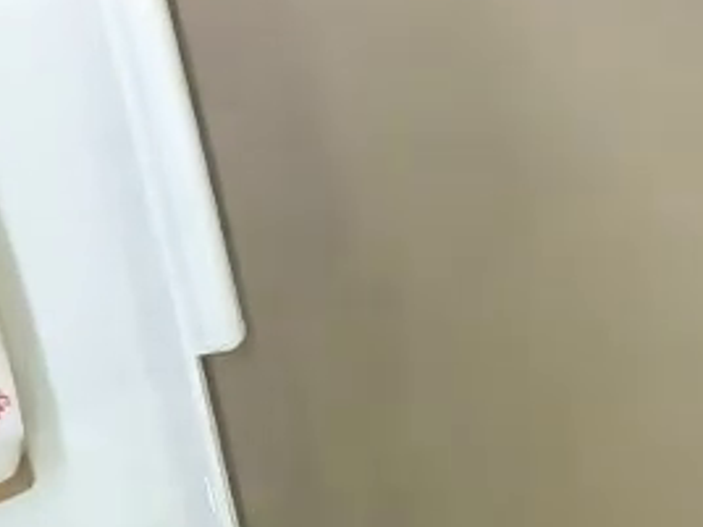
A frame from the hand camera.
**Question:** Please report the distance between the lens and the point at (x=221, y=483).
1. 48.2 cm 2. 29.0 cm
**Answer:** 2. 29.0 cm

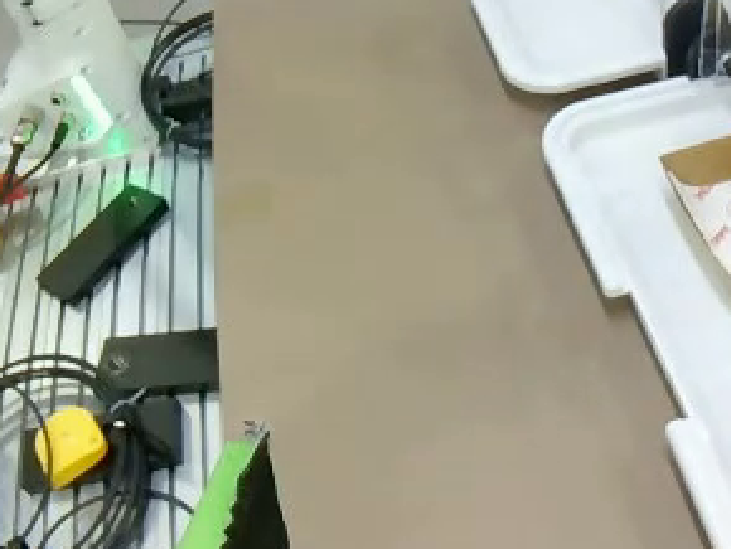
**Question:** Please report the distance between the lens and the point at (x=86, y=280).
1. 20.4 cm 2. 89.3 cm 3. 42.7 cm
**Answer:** 2. 89.3 cm

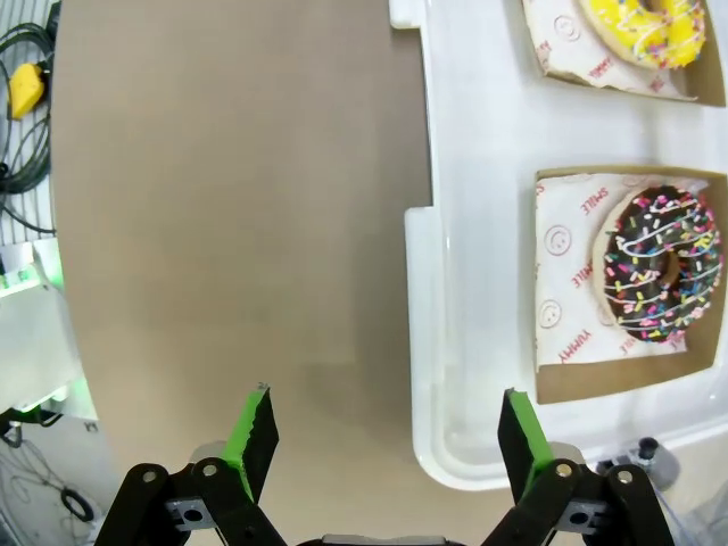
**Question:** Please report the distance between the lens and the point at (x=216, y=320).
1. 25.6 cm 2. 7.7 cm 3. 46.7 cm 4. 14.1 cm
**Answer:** 1. 25.6 cm

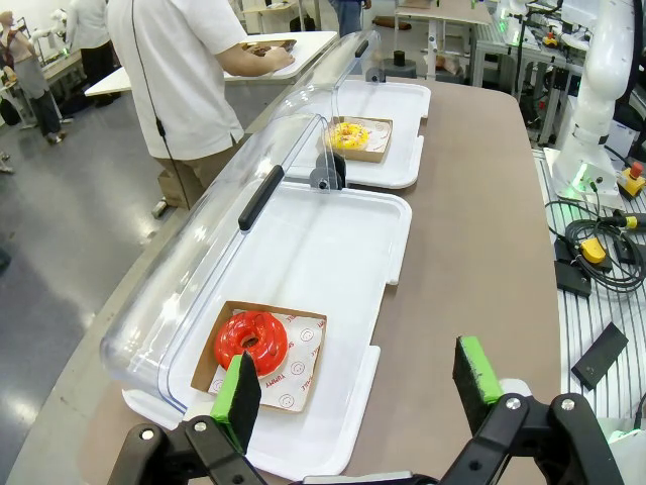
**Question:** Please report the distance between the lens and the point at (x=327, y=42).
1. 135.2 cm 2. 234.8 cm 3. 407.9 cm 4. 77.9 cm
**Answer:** 1. 135.2 cm

